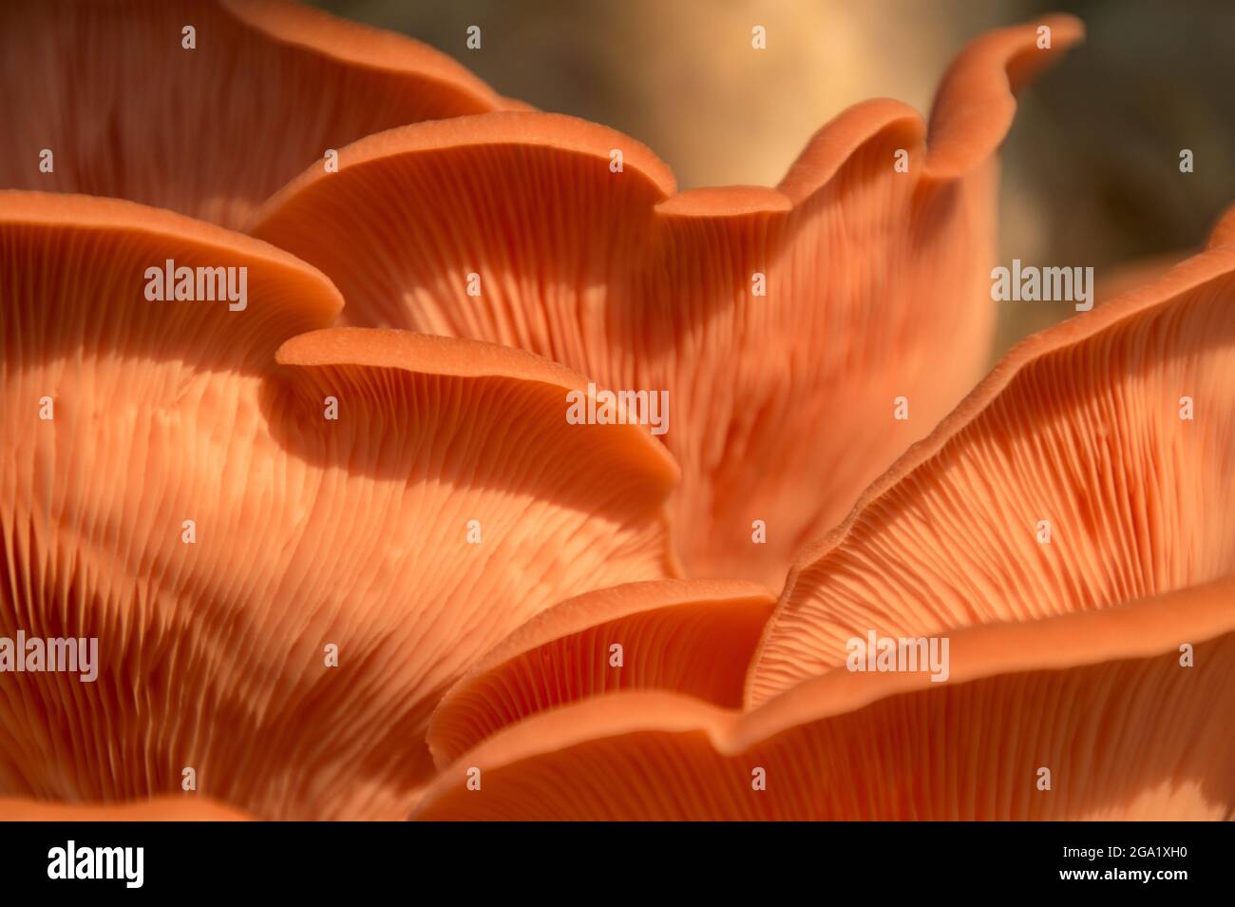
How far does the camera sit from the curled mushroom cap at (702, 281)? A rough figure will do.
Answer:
14 cm.
